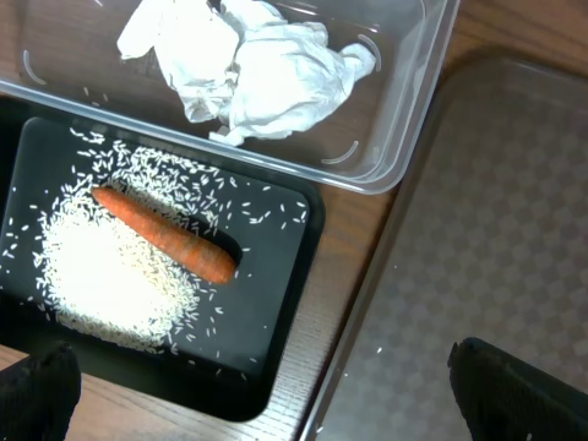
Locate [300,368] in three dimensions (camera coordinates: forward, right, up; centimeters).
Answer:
(33.2, 0.5, -12.3)

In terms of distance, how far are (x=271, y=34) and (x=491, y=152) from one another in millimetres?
186

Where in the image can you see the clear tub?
(406, 123)

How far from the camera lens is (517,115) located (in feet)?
1.02

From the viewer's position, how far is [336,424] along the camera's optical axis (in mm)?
332

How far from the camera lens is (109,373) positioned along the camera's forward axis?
30.2 centimetres

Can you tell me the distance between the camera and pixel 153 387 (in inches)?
11.92

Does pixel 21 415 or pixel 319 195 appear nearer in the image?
pixel 21 415

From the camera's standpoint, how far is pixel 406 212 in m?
0.32

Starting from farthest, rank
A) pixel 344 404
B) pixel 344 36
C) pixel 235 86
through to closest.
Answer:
pixel 344 404 > pixel 344 36 > pixel 235 86

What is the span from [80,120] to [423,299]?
1.023ft

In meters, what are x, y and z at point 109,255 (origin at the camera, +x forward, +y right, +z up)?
(0.322, -0.155, -0.029)

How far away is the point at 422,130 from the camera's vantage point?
12.26 inches

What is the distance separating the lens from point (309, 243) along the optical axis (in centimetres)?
31.3

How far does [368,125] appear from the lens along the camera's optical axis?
313 millimetres

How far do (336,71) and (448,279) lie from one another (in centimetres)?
18.1

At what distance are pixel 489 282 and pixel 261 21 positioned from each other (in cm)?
26.2
